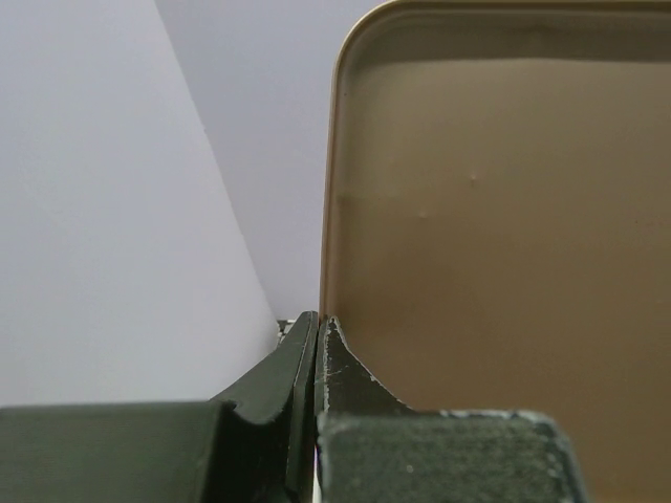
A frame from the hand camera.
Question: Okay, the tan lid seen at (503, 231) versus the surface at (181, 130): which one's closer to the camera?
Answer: tan lid seen at (503, 231)

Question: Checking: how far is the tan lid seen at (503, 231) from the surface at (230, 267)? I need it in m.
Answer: 0.561

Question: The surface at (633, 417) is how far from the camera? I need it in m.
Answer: 0.151

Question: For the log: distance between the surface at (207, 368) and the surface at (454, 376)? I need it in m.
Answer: 0.494

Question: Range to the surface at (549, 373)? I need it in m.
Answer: 0.146

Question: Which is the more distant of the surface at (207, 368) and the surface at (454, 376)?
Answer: surface at (207, 368)

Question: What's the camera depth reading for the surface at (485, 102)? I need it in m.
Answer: 0.125

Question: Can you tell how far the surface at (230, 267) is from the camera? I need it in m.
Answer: 0.645

